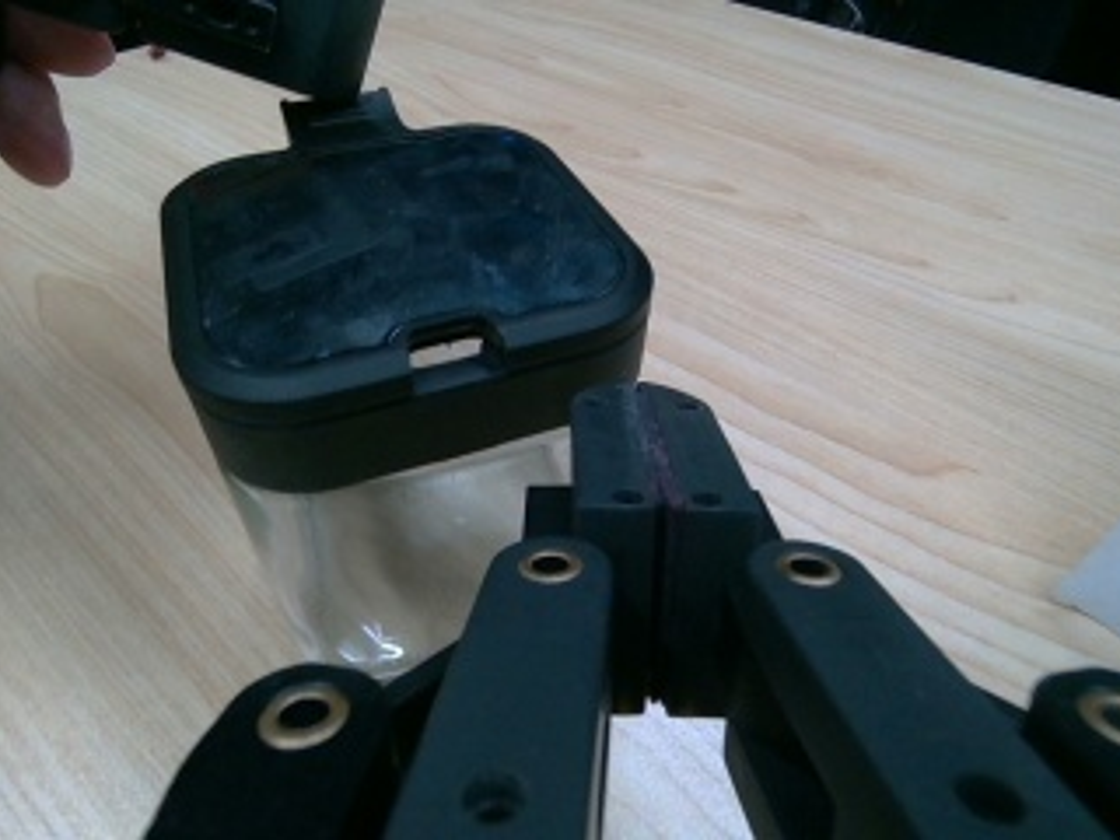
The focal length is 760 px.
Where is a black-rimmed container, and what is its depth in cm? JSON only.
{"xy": [414, 281], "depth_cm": 11.5}
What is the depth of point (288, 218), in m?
0.127
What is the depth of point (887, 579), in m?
0.183
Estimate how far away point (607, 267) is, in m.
0.120
